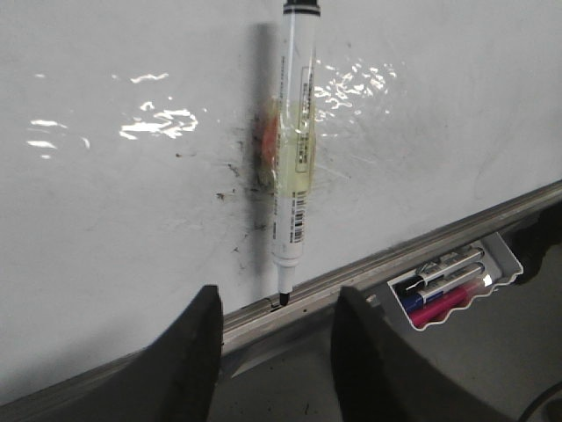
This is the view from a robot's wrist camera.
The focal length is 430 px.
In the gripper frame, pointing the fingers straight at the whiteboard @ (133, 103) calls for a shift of 56 mm left and 45 mm up.
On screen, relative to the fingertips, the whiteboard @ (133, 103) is higher.
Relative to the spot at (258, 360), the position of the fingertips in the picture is higher.
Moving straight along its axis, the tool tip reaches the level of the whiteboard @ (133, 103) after 73 mm.
